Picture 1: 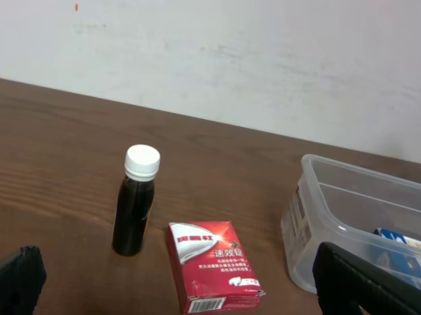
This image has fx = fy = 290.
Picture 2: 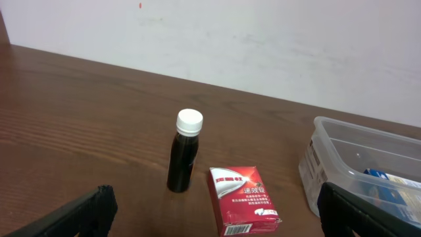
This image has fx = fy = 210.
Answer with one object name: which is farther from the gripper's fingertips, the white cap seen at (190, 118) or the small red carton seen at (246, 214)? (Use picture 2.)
the small red carton
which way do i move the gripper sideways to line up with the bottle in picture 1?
left
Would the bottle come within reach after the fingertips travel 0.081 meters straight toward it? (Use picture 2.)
no
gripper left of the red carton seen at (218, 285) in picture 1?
yes
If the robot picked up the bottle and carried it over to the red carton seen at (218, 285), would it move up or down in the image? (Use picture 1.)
down
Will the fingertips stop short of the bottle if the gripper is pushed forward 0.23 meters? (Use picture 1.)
no
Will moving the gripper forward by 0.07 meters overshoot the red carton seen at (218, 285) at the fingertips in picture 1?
no
